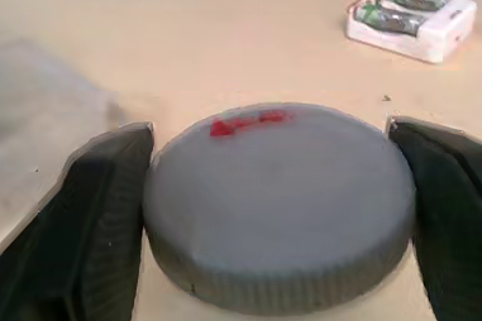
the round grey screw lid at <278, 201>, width Approx. 4.5 centimetres
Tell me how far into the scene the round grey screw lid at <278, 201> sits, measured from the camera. Approx. 8.1 centimetres
